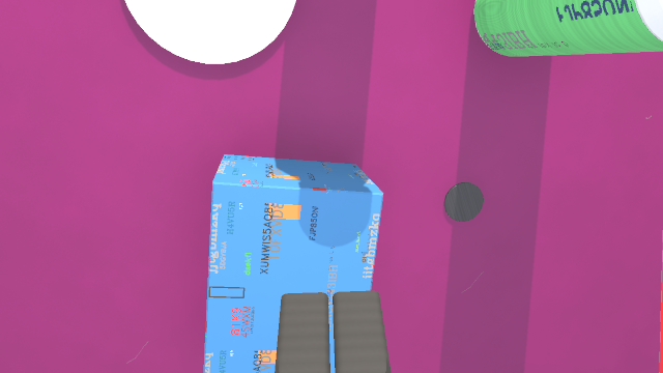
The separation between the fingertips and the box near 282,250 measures 129 mm.
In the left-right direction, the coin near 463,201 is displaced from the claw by 89 mm to the right.
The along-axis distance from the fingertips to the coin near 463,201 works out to 183 mm.
